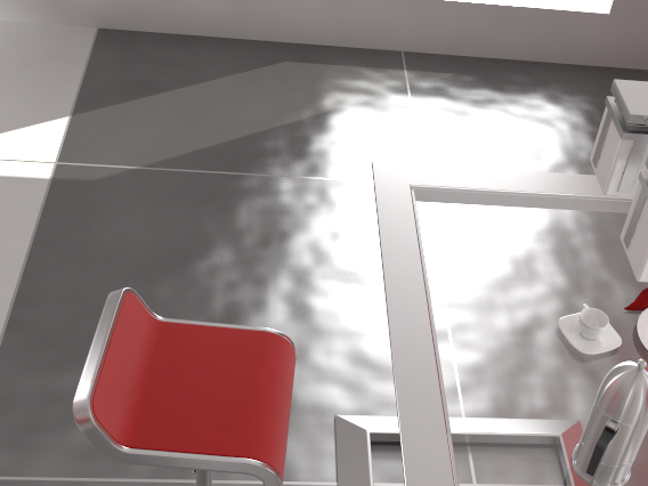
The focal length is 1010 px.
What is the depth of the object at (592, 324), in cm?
216.8
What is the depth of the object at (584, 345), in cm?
217.7
